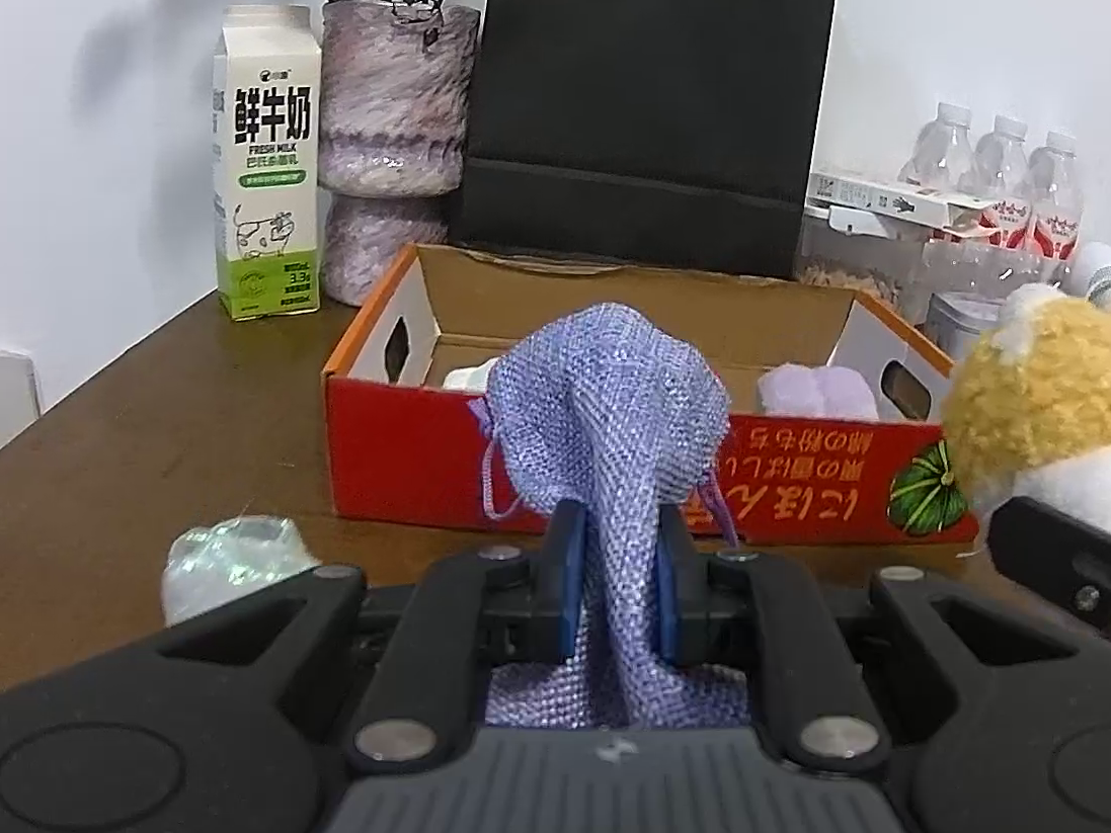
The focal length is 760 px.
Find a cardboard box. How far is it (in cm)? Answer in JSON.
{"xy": [406, 437], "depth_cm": 30.9}
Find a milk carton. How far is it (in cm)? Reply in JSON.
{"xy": [265, 72], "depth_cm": 47.7}
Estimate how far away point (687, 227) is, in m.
0.57
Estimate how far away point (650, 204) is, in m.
0.56
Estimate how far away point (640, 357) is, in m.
0.18
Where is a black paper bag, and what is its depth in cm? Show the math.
Position in the image: (648, 81)
Edges: (476, 69), (816, 113)
Size in pixels = √((816 - 476)² + (113 - 69)²) = 343 px
Physical size ≈ 25.5 cm
Depth = focal length × physical size / size in pixels = 760 × 25.5 / 343 = 56.5 cm
